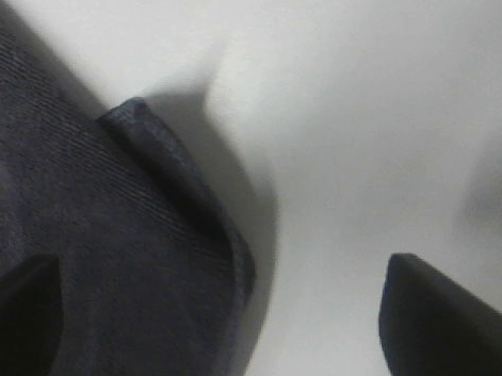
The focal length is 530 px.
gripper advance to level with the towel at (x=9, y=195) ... 7.8 cm
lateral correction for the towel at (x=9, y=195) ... left
